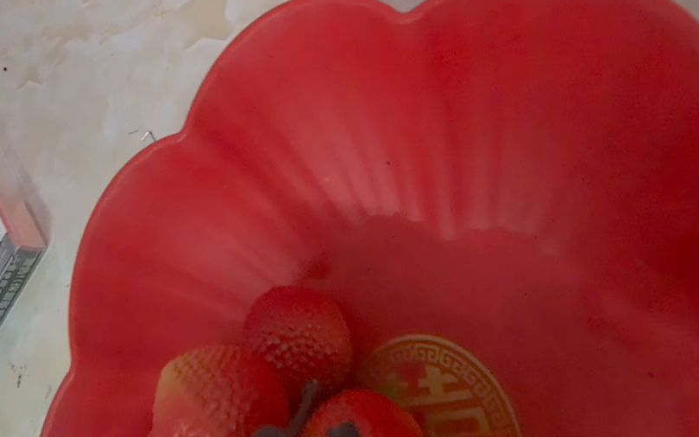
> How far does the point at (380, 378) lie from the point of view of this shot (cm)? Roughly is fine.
about 20 cm
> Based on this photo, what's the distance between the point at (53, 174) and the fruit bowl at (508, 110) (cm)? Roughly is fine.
about 26 cm
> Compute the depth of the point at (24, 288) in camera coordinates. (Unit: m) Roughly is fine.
about 0.31 m
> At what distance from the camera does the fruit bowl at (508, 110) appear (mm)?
about 162 mm
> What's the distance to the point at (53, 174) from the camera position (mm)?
about 314 mm
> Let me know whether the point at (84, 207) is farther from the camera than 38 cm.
nope
